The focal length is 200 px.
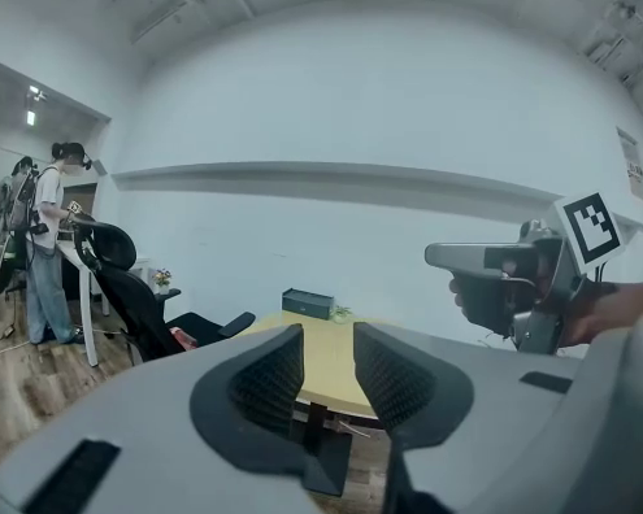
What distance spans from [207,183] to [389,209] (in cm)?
122.2

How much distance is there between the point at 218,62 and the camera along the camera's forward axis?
1.021m

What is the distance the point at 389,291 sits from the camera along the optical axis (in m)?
0.997

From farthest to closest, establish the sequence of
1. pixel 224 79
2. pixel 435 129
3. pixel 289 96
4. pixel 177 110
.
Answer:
1. pixel 177 110
2. pixel 224 79
3. pixel 289 96
4. pixel 435 129

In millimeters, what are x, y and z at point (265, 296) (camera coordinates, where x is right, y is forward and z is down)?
(-328, 1138, 238)

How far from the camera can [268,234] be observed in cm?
112.2

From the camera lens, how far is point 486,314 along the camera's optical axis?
0.568 feet

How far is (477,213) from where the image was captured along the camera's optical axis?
88.7 centimetres

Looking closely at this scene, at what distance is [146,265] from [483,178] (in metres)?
2.285

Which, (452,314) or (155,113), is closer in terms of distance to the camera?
(452,314)

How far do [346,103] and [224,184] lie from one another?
92.2 cm

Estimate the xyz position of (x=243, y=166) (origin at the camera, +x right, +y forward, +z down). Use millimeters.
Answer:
(-476, 1059, -538)

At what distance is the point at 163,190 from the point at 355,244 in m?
1.597

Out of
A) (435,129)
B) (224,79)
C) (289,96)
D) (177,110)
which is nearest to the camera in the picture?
(435,129)

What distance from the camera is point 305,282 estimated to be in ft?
3.558

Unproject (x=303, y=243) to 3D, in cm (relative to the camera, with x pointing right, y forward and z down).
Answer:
(-10.1, 108.1, -7.5)

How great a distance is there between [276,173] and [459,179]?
1028mm

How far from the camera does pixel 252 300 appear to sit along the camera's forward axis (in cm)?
115.7

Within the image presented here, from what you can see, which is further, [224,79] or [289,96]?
[224,79]

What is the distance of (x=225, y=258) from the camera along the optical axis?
3.898ft

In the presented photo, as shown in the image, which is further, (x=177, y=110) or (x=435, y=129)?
(x=177, y=110)

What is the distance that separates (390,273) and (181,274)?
1416mm

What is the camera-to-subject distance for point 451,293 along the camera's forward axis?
3.061 feet
